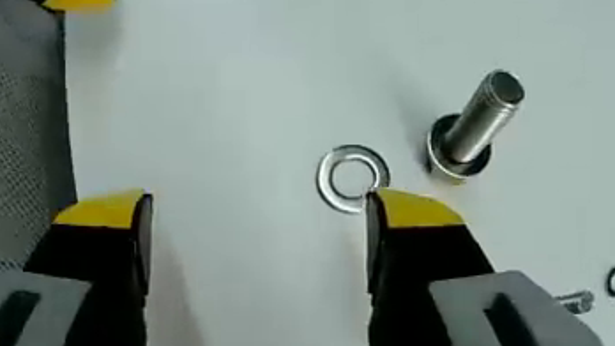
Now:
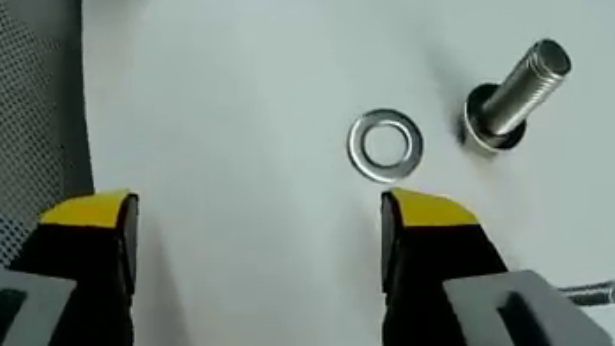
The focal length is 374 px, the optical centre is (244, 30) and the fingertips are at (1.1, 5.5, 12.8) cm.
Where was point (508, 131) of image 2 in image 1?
[472, 158]
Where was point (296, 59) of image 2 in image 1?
[265, 101]
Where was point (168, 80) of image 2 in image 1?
[146, 125]
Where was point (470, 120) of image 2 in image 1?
[434, 151]
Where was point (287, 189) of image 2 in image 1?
[262, 222]
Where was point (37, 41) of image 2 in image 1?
[23, 88]
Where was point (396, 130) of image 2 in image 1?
[362, 164]
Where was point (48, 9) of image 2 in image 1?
[32, 61]
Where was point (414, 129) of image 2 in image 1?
[380, 162]
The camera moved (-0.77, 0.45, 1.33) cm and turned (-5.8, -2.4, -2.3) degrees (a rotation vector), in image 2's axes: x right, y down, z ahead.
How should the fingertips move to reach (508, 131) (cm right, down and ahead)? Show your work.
Same point in image 1: (472, 158)
Lens distortion: too large to triangulate
Depth by eye ≈ 13.4 cm
Right of the camera ≈ 11.9 cm
Down from the camera ≈ 4.6 cm
Offset = (right, down, depth) − fingertips = (11.9, 4.6, 13.4) − (1.1, 5.5, 12.8) = (10.8, -0.9, 0.6) cm
Between the fingers? no
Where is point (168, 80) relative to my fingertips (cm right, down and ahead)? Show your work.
Same point in image 1: (146, 125)
Lens distortion: small
Corrected for the turn = (146, 125) rotated by (5.8, 2.4, 2.3) degrees = (161, 81)
Parallax in x = 161 − 168 = -7 px, too small to triangulate
Depth by eye ≈ 19.6 cm
Right of the camera = (x − centre x) × depth / focal length = (168 − 244) × 19.6 / 374 = -4.0 cm
Down from the camera = (y − centre y) × depth / focal length = (80 − 30) × 19.6 / 374 = 2.6 cm
Offset = (right, down, depth) − fingertips = (-4.0, 2.6, 19.6) − (1.1, 5.5, 12.8) = (-5.1, -2.9, 6.8) cm
Between the fingers? no
